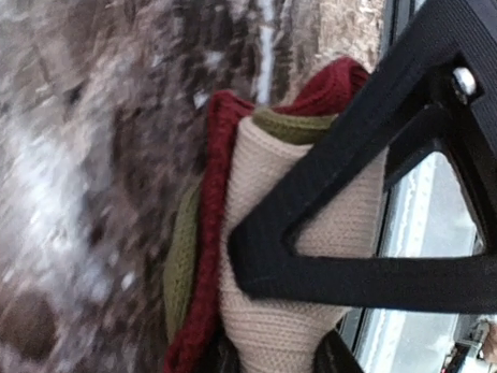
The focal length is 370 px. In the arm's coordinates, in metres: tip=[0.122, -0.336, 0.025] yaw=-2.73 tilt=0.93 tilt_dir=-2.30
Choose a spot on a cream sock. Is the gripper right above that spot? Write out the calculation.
Cream sock: at (277, 335)
Spot straight below the gripper: (228, 315)
Gap right in the image ≈ -0.015 m (as if seen from straight overhead; perspective puts the point's pixel right of the landing spot)
Gap up in the image ≈ 0.013 m (as if seen from straight overhead; perspective puts the point's pixel below the landing spot)
Image right, in the arm's axes = (cos(yaw), sin(yaw)) = (cos(-2.73), sin(-2.73)) = (-0.916, -0.400)
Image up, in the arm's axes = (-sin(yaw), cos(yaw)) = (0.400, -0.916)
Move = gap right · image right + gap up · image up = -0.015 · (-0.916, -0.400) + 0.013 · (0.400, -0.916) = (0.019, -0.006) m
Goal = tip + move = (0.122, -0.336) + (0.019, -0.006) = (0.141, -0.342) m
Distance to move = √(0.019² + (-0.006)²) = 0.01992 m
Lined up (within 0.02 m)? 0.01992 < 0.02, so yes
